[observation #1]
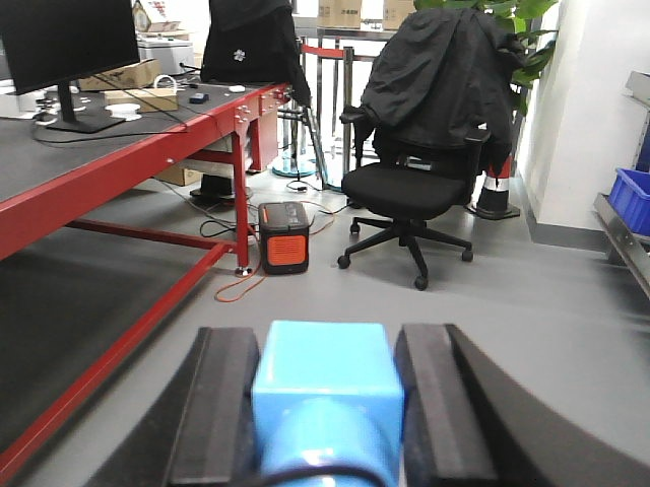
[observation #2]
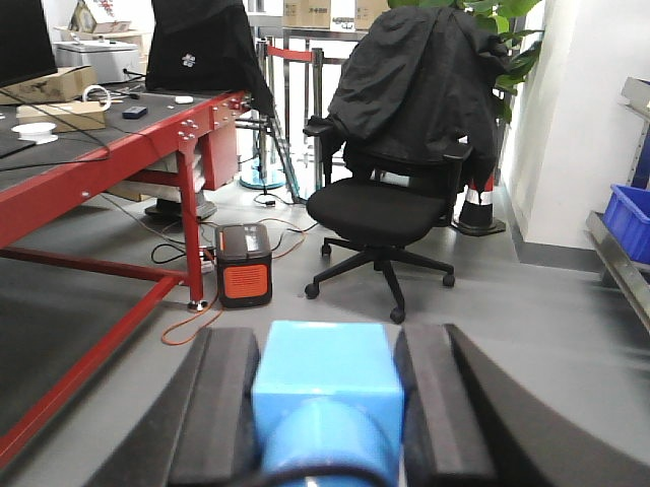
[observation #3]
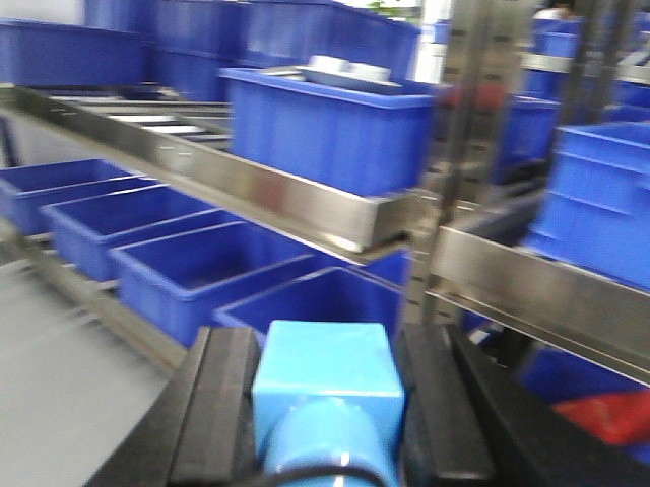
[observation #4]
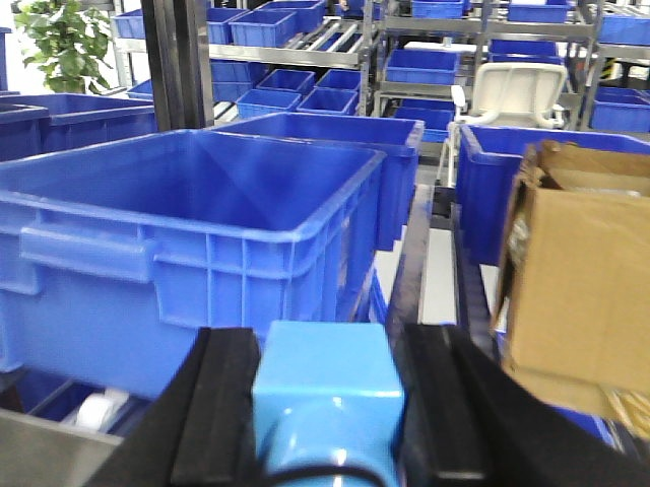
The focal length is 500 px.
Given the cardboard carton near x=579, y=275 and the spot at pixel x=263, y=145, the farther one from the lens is the spot at pixel x=263, y=145.
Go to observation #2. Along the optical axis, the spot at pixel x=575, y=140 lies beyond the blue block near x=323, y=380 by 2002 mm.
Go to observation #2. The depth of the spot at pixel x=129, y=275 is 2035 mm.
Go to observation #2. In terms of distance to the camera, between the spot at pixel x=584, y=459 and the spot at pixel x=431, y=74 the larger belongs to the spot at pixel x=431, y=74.
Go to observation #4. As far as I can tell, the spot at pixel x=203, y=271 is 357 mm from the camera.
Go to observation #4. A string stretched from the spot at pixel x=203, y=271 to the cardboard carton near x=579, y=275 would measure 290 mm.
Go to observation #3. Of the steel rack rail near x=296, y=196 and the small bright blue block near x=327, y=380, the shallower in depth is the small bright blue block.
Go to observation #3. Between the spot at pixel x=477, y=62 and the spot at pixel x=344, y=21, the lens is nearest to the spot at pixel x=477, y=62.
